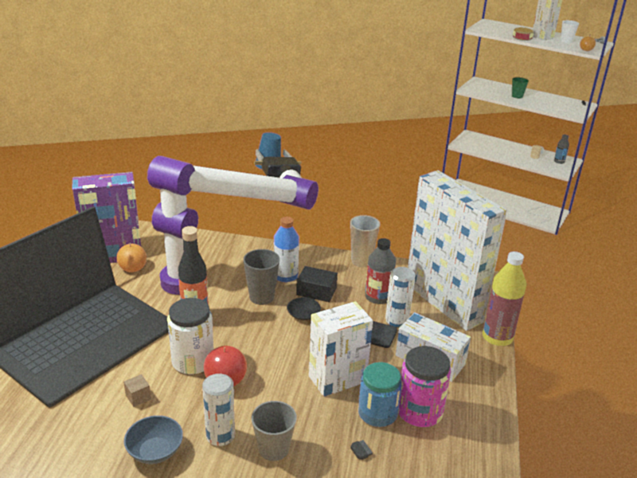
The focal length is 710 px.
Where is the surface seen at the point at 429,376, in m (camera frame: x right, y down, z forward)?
(0.199, 0.246, 1.274)

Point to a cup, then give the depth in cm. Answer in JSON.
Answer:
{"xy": [363, 238], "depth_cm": 172.8}

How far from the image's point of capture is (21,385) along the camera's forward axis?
1.391 m

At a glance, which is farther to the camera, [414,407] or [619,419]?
[619,419]

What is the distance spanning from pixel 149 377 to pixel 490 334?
72.7cm

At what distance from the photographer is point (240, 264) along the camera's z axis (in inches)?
69.84

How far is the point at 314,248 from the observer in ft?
6.061

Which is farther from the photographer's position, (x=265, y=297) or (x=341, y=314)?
(x=265, y=297)

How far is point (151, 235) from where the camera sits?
1.872 m

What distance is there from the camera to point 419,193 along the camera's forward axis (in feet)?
5.210

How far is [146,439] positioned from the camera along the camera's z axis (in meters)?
1.291

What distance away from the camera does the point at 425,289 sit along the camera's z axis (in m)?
1.669

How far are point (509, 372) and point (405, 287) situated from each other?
0.276m

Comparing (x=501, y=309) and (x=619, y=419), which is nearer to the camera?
(x=501, y=309)

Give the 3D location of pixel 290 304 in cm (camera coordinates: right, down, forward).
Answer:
(-6.4, 14.9, 162.0)

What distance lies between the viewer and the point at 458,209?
1.498m

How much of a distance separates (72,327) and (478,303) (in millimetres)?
881

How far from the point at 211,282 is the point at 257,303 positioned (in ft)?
0.466

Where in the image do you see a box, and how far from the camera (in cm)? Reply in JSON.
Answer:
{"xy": [111, 208], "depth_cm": 167.9}
